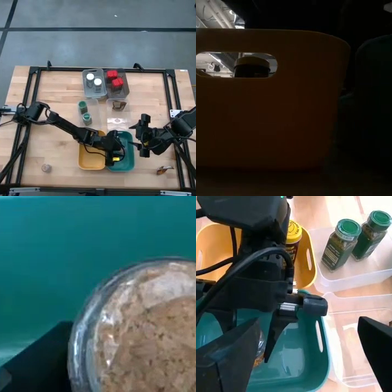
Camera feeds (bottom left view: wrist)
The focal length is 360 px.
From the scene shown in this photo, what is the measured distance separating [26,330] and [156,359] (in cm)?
11.7

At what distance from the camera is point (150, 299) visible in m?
0.074

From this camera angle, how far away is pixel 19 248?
147 mm

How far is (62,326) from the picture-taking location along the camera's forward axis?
0.335 ft

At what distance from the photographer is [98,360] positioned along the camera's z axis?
0.237ft

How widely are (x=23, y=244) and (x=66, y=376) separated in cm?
7.1

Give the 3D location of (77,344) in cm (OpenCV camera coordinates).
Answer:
(-0.4, 1.1, 7.9)

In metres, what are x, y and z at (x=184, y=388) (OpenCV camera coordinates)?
(0.017, 0.018, 0.070)

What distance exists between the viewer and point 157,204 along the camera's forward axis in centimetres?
13.6

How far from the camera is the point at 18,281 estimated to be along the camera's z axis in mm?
159

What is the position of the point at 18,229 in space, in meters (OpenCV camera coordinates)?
(-0.031, -0.025, 0.141)

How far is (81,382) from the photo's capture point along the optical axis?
7.6 centimetres

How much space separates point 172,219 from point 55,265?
0.053 m

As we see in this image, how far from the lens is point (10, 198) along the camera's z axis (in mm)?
127

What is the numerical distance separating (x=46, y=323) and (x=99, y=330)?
0.355ft

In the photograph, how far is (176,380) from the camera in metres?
0.070

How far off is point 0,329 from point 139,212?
0.286 ft
